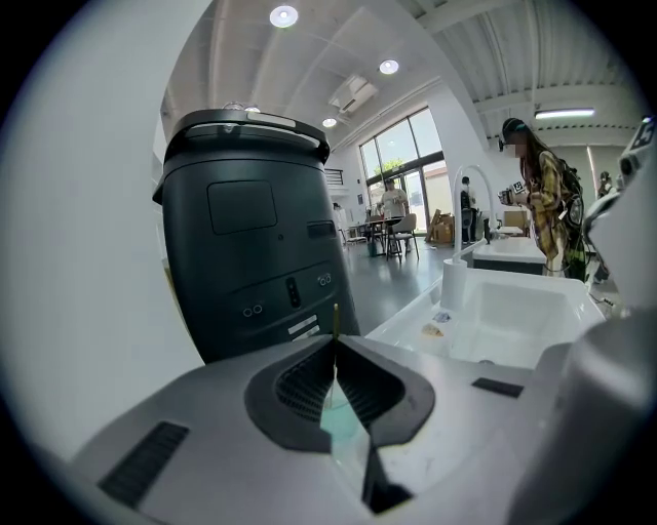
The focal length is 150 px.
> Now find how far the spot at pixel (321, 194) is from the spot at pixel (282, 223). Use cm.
18.2 centimetres
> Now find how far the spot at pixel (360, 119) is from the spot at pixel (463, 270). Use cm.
594.7 centimetres
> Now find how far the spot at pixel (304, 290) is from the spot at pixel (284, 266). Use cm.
9.2 centimetres
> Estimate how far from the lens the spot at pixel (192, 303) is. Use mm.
262 millimetres
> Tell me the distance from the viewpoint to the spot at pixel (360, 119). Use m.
3.972 metres
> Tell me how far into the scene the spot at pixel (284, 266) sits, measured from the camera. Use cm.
39.1 centimetres
